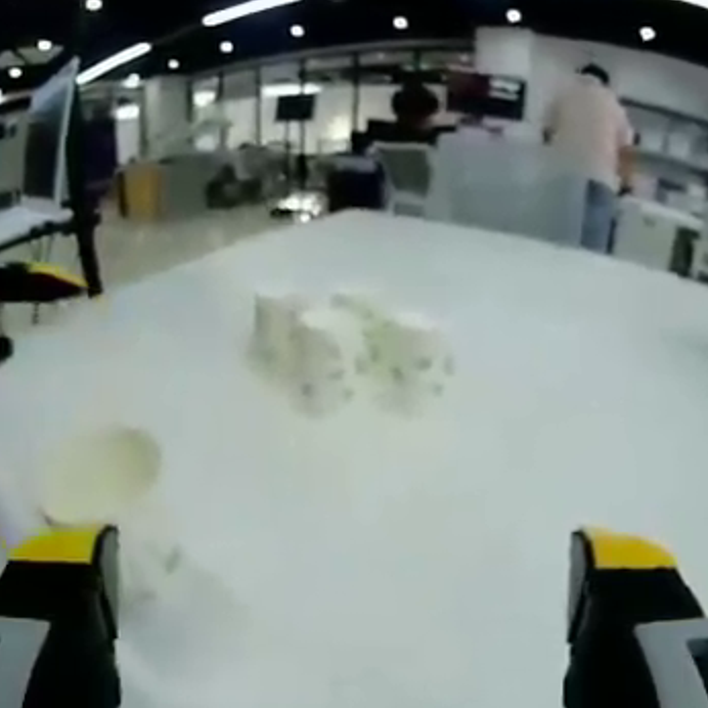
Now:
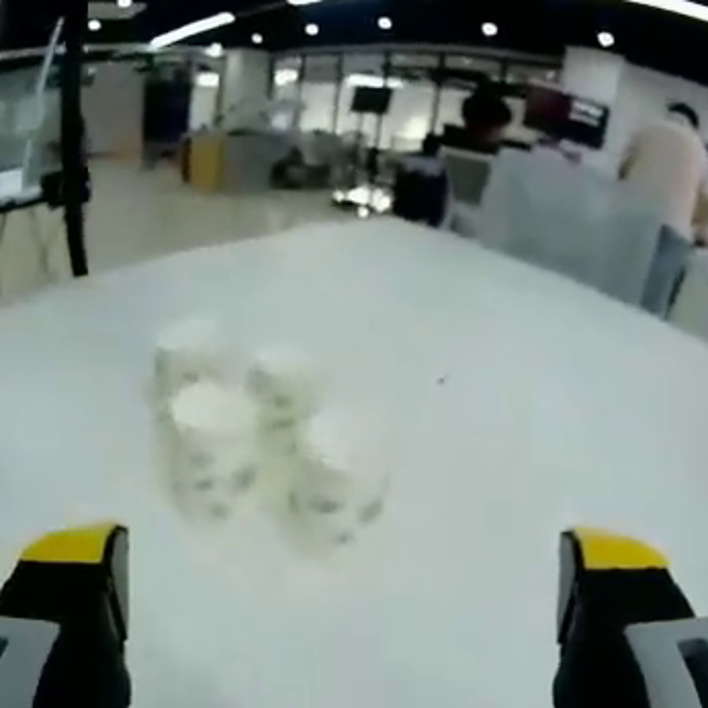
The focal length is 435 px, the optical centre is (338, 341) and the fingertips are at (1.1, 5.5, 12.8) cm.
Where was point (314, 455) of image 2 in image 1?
[412, 327]
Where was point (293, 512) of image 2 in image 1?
[397, 380]
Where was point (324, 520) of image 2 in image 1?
[422, 377]
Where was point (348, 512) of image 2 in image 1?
[438, 367]
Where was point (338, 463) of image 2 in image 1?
[427, 326]
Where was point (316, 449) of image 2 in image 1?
[407, 323]
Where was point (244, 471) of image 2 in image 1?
[358, 360]
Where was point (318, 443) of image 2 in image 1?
[410, 322]
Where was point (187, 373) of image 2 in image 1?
[290, 312]
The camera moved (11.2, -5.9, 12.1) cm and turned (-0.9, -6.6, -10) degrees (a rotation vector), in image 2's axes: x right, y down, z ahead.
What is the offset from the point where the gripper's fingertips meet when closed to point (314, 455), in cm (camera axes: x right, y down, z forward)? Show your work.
Match in image 1: (412, 327)
Lens distortion: small
Without the rotation = (412, 327) rotated by (0.9, 6.6, 10) degrees = (467, 338)
Shift in x = 467 - 314 = 153 px
Pixels from centre = 467 - 338 = 129 px
Depth = (focal length · move right - pixels from centre · move ahead) / shift = (435 · 11.2 - 129 · 12.1) / 153 = (4872 - 1560.9) / 153 = 3311.1 / 153 = 21.6 cm
Right of the camera ≈ -1.3 cm
Down from the camera ≈ 5.8 cm
From the fingertips = (right, down, depth) - fingertips = (-1.3, 5.8, 21.6) - (1.1, 5.5, 12.8) = (-2.4, 0.3, 8.8) cm
Is that point where the fingertips would close? no
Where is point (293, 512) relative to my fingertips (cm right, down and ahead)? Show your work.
Match in image 1: (397, 380)
Lens distortion: small
Without the rotation = (397, 380) rotated by (0.9, 6.6, 10) degrees = (441, 388)
Shift in x = 441 - 293 = 148 px
Pixels from centre = 441 - 338 = 103 px
Depth = (focal length · move right - pixels from centre · move ahead) / shift = (435 · 11.2 - 103 · 12.1) / 148 = (4872 - 1246.3) / 148 = 3625.7 / 148 = 24.5 cm
Right of the camera ≈ -2.7 cm
Down from the camera ≈ 10.2 cm
From the fingertips = (right, down, depth) - fingertips = (-2.7, 10.2, 24.5) - (1.1, 5.5, 12.8) = (-3.8, 4.7, 11.7) cm
Is that point where the fingertips would close? no
